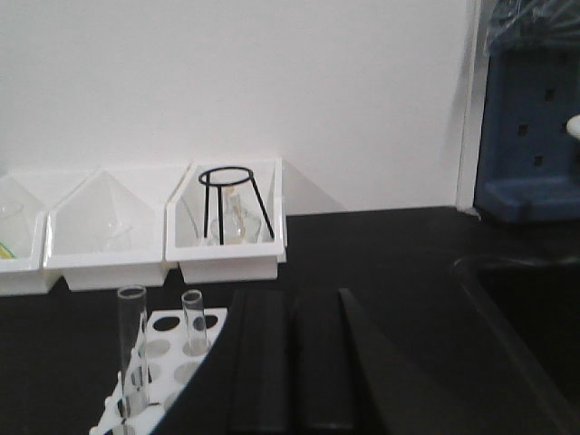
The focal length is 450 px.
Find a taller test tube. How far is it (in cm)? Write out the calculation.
Pixel: (131, 296)
Edge pixels: (131, 285), (134, 415)
Span in pixels = √((134 - 131)² + (415 - 285)²) = 130 px
Real span ≈ 9.1 cm
Depth = focal length × real span / span in pixels = 450 × 9.1 / 130 = 31.5 cm
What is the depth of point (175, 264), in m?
0.652
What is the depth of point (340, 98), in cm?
73.5
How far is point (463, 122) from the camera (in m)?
0.757
